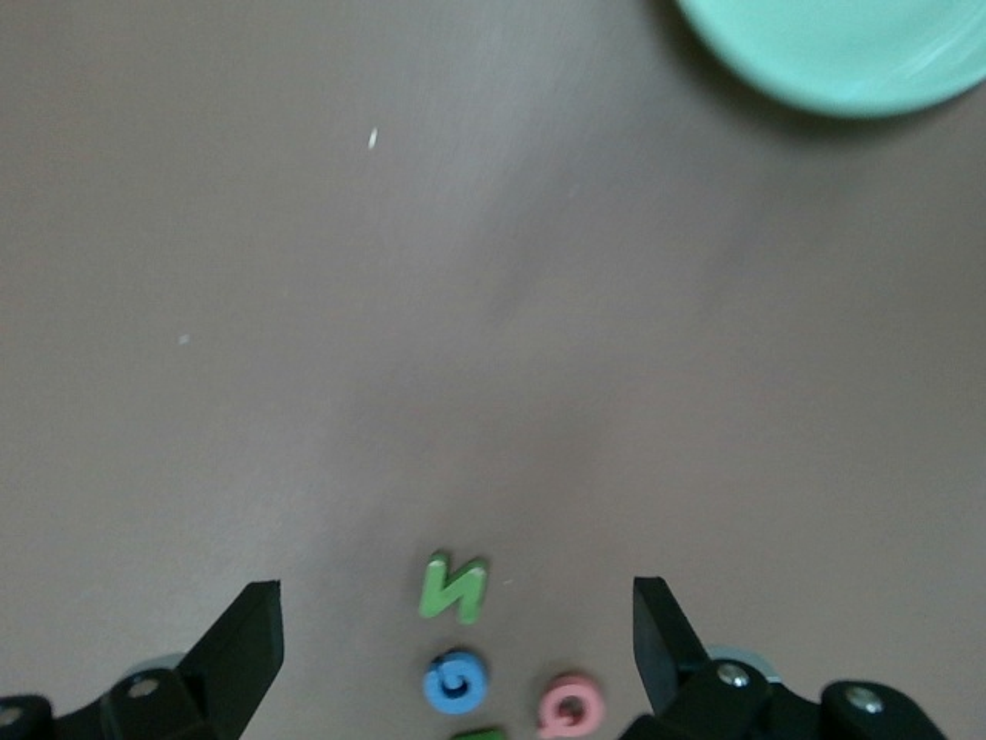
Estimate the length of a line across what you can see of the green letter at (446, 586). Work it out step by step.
True size ≈ 3.2 cm
Edges: (423, 583), (482, 593)
Size in pixels = √((482 − 423)² + (593 − 583)²) = 60 px
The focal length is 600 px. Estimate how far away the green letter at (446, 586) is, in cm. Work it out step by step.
Distance from the camera = focal length × true size / size in pixels = 600 × 3.2 / 60 = 32.0 cm
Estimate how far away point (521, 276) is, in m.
0.291
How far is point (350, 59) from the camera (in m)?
0.274
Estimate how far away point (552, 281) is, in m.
0.292
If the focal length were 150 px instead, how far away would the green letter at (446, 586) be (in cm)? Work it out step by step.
Distance from the camera = focal length × true size / size in pixels = 150 × 3.2 / 60 = 8.0 cm
